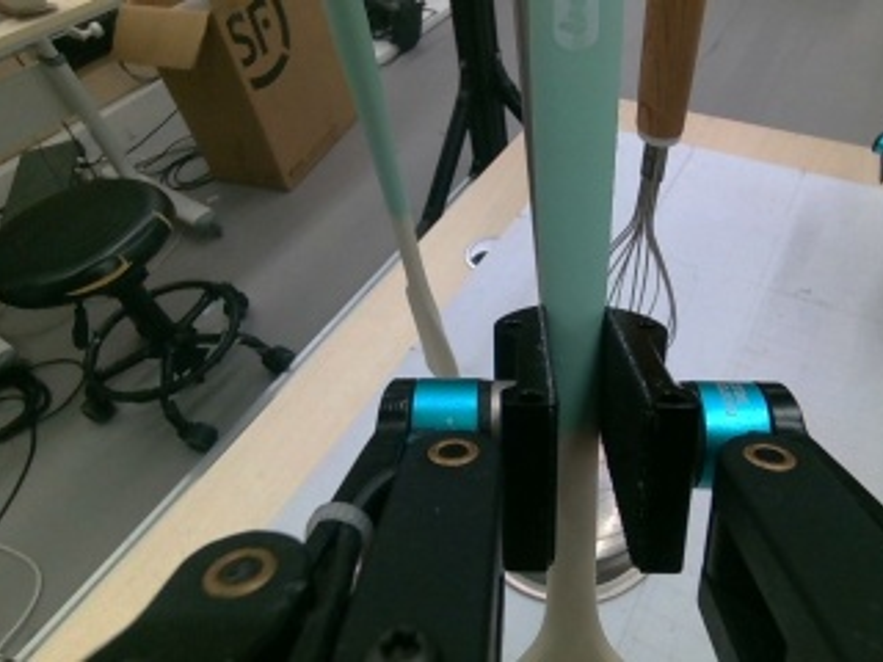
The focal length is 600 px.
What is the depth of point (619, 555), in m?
0.401
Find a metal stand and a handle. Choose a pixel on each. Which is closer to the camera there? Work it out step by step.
Metal stand: at (489, 92), depth ≈ 152.8 cm
Handle: at (671, 28), depth ≈ 19.4 cm
Compare the depths: 19.4 < 152.8
Answer: handle
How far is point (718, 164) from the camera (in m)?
0.675
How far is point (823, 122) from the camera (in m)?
1.755
